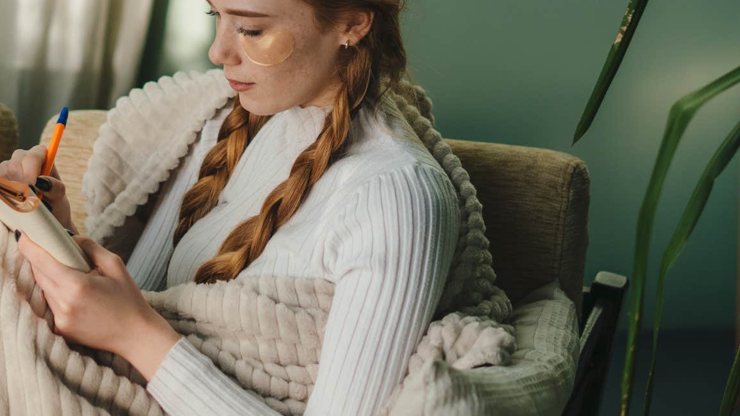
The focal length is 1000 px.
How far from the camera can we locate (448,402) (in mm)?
853

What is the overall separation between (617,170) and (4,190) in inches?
65.5

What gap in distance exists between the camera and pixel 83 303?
1.00 meters

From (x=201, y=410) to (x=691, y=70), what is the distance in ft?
5.37

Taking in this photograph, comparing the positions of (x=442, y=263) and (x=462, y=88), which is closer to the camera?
(x=442, y=263)

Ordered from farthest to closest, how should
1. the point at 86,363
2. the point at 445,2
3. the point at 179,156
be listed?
1. the point at 445,2
2. the point at 179,156
3. the point at 86,363

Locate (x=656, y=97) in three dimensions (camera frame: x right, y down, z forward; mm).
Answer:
(650, -251, 2294)

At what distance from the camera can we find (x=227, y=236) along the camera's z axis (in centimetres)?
121

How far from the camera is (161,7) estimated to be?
83.4 inches

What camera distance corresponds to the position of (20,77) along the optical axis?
1.97 m

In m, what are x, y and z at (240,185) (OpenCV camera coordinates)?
(-0.17, -0.03, 1.30)

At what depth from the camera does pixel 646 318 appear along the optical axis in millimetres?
2433

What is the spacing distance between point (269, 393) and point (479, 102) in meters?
1.34

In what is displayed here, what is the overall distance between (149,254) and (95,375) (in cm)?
34

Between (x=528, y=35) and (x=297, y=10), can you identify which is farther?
(x=528, y=35)

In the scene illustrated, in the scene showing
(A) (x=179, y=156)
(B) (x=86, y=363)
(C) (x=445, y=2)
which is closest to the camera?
(B) (x=86, y=363)

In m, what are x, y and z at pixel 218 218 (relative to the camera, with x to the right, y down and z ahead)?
(-0.19, 0.01, 1.27)

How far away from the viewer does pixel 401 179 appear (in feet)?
3.45

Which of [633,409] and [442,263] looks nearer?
[442,263]

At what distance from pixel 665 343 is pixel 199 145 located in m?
1.54

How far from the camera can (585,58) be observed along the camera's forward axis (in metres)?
2.26

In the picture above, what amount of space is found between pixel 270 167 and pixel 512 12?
1.12 metres

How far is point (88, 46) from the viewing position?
1.97 meters
